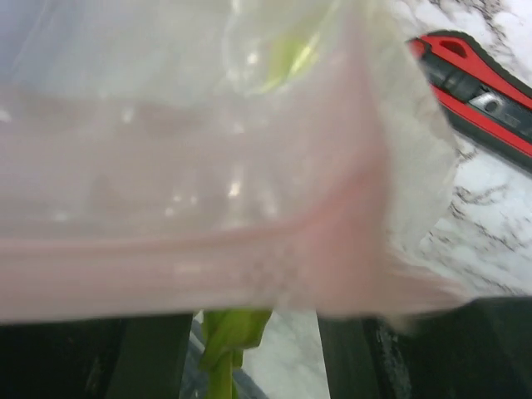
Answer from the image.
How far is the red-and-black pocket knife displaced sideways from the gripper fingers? Right: 12.1 centimeters.
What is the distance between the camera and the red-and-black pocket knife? Roughly 16.9 centimeters.
